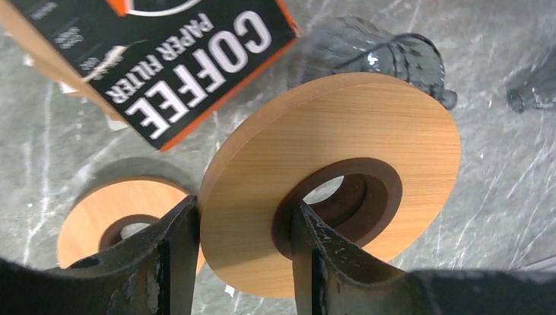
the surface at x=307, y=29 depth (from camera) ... 297 millimeters
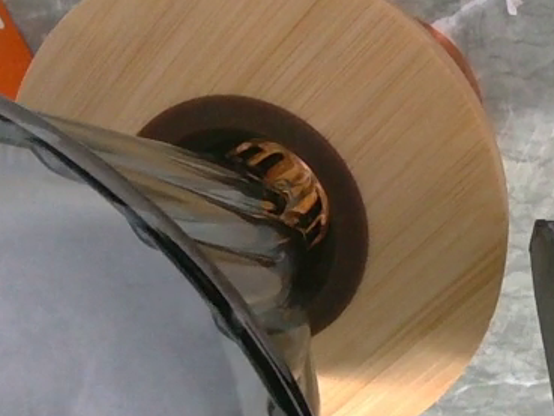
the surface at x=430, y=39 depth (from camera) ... 128 millimeters
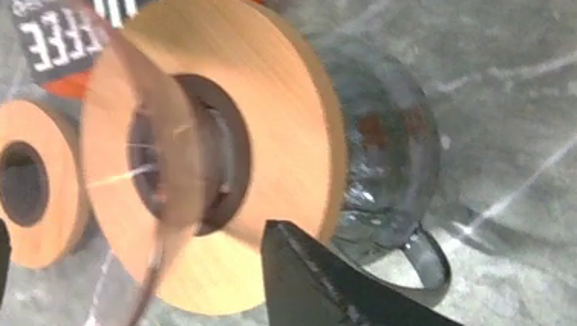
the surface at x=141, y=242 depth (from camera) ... 163 millimeters
